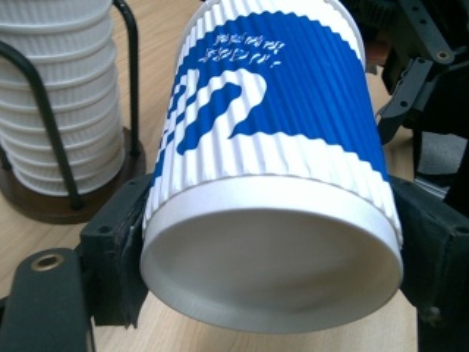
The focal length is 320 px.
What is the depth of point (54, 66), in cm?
15.7
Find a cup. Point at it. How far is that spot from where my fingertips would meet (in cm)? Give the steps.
Where the fingertips would meet: pixel (259, 197), depth ~ 11.4 cm
Cup: pixel (271, 260), depth ~ 7.1 cm
Forward = object depth - fingertip depth = 7.1 - 11.4 = -4.3 cm
Right of the fingertips ~ -0.1 cm
Down from the fingertips ~ 1.1 cm
Total distance = sqrt(forward**2 + right**2 + down**2) = sqrt((-4.3)**2 + (-0.1)**2 + 1.1**2) = 4.4 cm
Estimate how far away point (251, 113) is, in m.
0.067
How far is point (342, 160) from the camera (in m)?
0.063
